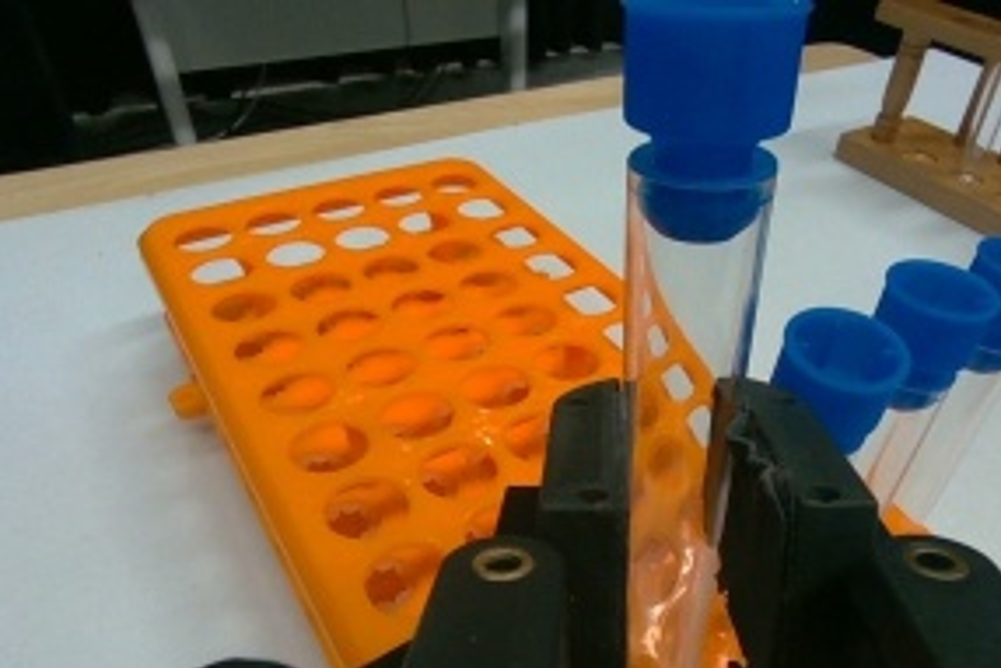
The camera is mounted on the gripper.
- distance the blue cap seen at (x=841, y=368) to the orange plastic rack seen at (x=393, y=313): 16 centimeters
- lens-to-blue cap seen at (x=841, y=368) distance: 9 centimeters
